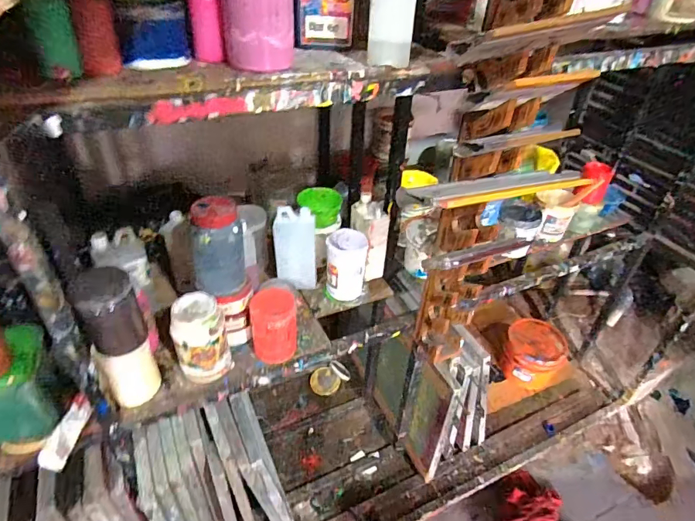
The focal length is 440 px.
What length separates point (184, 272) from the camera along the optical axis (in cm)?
102.1

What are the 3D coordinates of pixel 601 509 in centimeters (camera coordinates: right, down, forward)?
(78.7, 77.1, 135.7)

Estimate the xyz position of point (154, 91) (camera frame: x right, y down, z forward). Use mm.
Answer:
(-232, -203, 530)

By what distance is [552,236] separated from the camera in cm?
131.4

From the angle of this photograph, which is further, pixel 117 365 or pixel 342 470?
pixel 342 470

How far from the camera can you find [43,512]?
802 mm

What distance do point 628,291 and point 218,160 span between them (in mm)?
1739

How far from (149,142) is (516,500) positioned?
1549mm

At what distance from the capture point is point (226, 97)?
0.559m

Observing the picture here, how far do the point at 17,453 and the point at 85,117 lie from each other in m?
0.617

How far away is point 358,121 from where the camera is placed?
1173mm

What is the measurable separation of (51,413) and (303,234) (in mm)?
585

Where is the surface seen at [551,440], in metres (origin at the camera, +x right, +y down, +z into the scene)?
(0.696, 0.616, 1.494)

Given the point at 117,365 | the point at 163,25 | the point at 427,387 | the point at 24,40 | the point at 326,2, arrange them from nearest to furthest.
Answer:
the point at 24,40
the point at 163,25
the point at 326,2
the point at 117,365
the point at 427,387

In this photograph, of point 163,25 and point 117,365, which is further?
point 117,365

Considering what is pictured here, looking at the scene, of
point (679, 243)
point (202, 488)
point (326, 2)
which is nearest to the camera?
point (326, 2)

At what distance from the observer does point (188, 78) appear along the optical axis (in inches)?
21.58

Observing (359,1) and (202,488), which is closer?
(359,1)

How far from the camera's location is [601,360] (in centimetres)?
176.6

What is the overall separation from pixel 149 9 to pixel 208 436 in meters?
0.793

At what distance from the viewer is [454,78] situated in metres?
0.691

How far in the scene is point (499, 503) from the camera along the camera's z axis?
1403 mm

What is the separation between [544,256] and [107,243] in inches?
65.42
